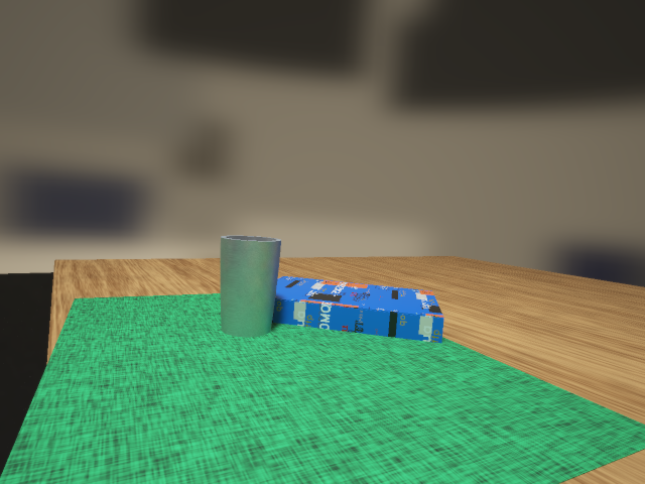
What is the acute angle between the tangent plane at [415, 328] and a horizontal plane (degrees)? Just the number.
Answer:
90
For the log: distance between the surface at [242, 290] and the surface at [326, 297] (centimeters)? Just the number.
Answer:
11.0
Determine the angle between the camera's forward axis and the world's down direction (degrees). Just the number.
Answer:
85
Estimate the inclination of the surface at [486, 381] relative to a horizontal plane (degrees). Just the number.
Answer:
0
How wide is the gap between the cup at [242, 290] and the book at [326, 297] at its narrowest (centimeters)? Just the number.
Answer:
0.7
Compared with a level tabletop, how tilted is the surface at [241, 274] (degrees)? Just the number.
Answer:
87
